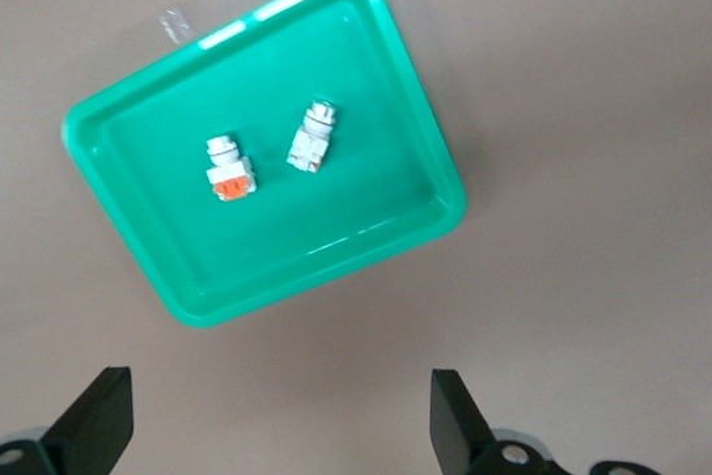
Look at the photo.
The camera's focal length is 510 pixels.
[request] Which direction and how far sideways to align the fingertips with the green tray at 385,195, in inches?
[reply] 3.2 inches right
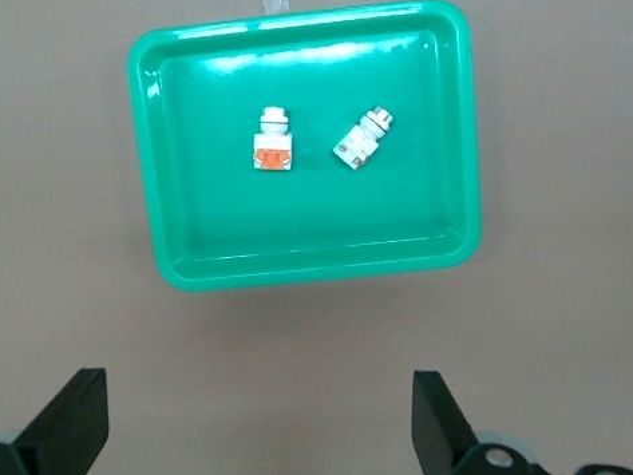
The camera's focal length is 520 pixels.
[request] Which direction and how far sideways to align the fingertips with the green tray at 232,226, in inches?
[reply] 2.2 inches left
